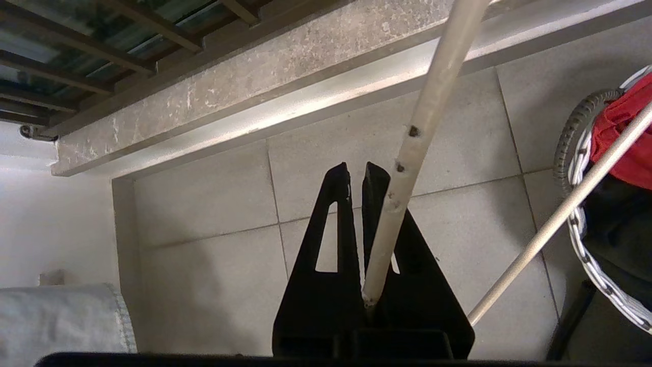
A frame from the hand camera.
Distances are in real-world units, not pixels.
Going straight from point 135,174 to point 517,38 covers 45 in.
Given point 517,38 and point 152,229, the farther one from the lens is point 152,229.
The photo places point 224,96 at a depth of 26 in.
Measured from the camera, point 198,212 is 41 in away.
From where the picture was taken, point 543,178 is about 26 in away.
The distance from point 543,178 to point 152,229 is 45 in.
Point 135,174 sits 44 in from the camera.
